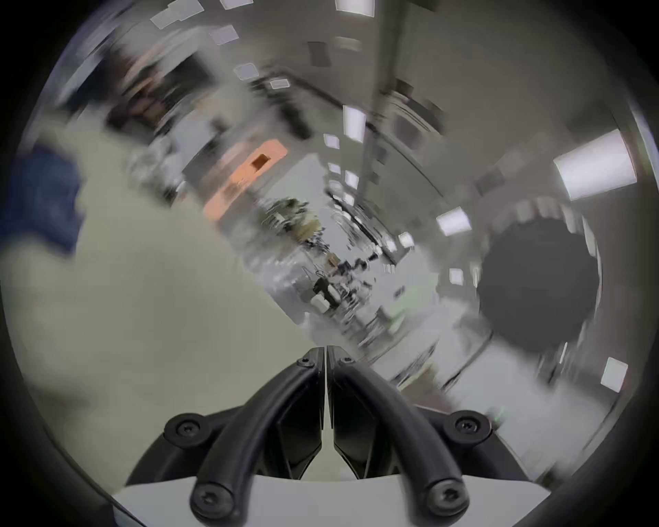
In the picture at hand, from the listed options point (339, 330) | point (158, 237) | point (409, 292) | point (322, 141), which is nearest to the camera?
point (158, 237)

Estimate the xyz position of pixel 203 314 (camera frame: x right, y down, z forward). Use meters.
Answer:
(-0.337, 0.134, 0.439)

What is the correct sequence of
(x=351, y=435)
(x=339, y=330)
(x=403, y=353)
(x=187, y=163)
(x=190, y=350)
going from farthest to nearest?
(x=339, y=330)
(x=403, y=353)
(x=187, y=163)
(x=190, y=350)
(x=351, y=435)

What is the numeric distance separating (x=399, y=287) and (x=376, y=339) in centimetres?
233.0

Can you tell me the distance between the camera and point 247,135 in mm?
5874

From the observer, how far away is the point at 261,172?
6426 mm

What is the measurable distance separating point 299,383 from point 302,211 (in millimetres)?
7324

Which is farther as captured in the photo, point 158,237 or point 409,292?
point 409,292

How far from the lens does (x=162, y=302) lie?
1.087ft

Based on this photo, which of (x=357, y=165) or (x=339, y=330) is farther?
(x=357, y=165)

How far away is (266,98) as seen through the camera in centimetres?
547.5

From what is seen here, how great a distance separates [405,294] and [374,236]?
3568 mm

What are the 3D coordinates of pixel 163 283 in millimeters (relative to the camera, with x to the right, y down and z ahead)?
(-416, 48, 369)

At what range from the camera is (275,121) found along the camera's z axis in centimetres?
601.2

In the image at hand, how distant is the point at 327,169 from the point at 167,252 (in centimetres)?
732.0

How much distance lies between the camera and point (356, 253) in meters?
7.183

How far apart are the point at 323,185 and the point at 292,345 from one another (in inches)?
277.58

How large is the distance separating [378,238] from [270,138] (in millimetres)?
5696

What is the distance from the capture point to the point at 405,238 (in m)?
7.211

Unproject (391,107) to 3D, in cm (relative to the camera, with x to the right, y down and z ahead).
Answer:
(101.4, -259.9, 245.1)

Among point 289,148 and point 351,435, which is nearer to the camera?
point 351,435

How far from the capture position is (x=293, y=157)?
252.28 inches

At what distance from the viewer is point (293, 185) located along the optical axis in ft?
22.420
